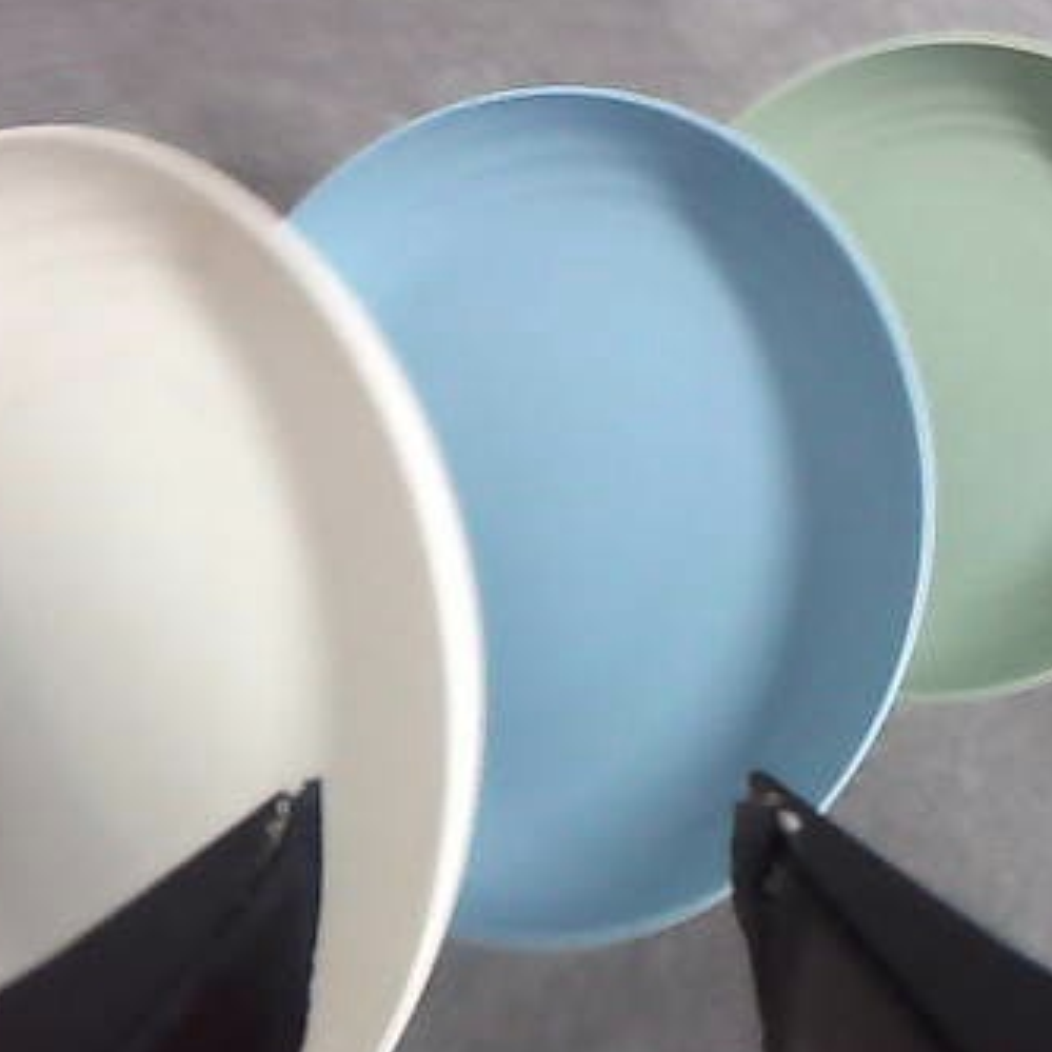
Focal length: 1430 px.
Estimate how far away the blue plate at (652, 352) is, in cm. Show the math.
True size ≈ 17.7 cm
Opposite edges: (557, 91), (726, 836)
Size in the image = √((726 − 557)² + (836 − 91)²) = 764 px
Distance from the camera = focal length × true size / size in the image = 1430 × 17.7 / 764 = 33.1 cm
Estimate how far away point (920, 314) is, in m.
0.458
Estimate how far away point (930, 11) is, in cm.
80.9
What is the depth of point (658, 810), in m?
0.330
